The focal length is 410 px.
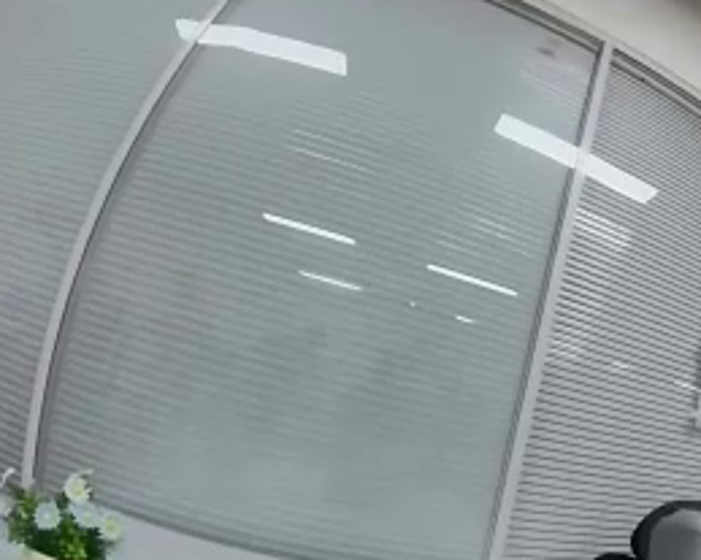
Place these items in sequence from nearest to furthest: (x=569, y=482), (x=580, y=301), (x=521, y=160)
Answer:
1. (x=569, y=482)
2. (x=580, y=301)
3. (x=521, y=160)

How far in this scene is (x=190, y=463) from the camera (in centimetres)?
90.9

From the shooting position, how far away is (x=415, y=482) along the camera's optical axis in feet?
2.808

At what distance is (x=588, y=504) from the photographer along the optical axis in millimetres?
798

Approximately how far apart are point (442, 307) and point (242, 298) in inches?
17.85

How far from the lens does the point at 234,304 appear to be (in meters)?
0.993

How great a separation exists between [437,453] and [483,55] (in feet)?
3.695

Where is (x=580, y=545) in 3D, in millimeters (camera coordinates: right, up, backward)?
(520, -668, -771)

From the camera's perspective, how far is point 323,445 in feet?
2.940

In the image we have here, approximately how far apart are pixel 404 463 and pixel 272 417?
30.7 cm

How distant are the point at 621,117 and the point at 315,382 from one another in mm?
1197

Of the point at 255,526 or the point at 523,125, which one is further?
the point at 523,125

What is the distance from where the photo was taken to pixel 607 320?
924mm

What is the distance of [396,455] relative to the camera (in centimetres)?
87.6

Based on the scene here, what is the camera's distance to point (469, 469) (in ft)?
2.799

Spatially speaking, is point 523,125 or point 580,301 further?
point 523,125

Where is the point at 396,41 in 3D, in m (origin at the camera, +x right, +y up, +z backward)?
(0.085, 0.689, -1.177)

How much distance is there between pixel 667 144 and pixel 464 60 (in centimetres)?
71.5

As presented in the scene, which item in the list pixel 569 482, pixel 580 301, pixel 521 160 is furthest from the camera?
pixel 521 160

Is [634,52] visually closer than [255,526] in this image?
No

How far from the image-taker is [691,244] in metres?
0.971

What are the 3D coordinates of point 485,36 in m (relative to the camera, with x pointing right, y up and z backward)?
(0.348, 0.769, -1.181)

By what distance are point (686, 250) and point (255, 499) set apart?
1.358 m
